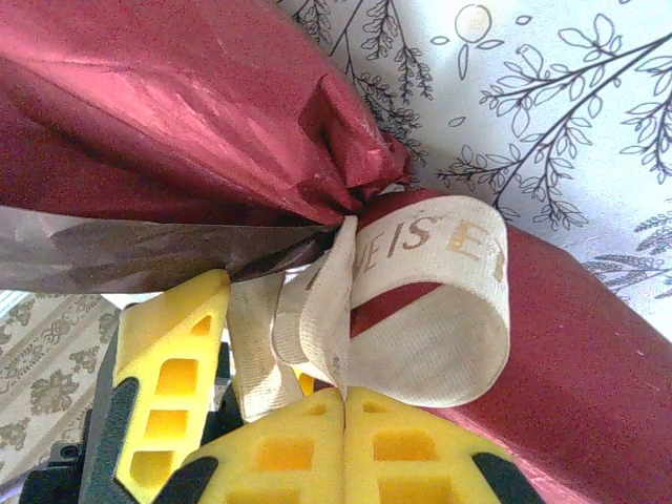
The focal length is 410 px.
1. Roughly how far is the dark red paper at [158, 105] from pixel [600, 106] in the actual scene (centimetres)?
About 10.2 cm apart.
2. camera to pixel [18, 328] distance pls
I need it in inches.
Roughly 26.8 in.
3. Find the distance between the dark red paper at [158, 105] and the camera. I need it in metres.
Maybe 0.082 m.
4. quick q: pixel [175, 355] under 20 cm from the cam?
yes
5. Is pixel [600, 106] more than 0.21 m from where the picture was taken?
no
